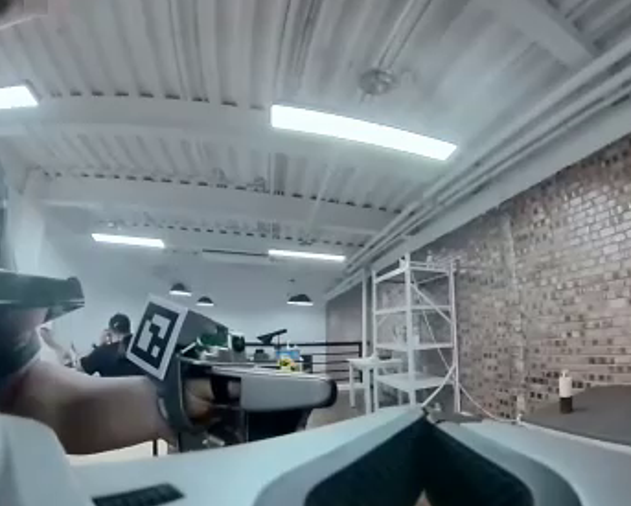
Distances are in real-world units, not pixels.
If I drew a straight line from point (383, 330) to point (203, 253), how long would it be? No need to be exact.
About 3.3 metres.
Which of point (291, 23) and point (203, 253) is at the greater distance from the camera?
Point (203, 253).
Judging from the image, how far is point (291, 23) from point (195, 337)? No need to be exact.
About 2.0 metres.
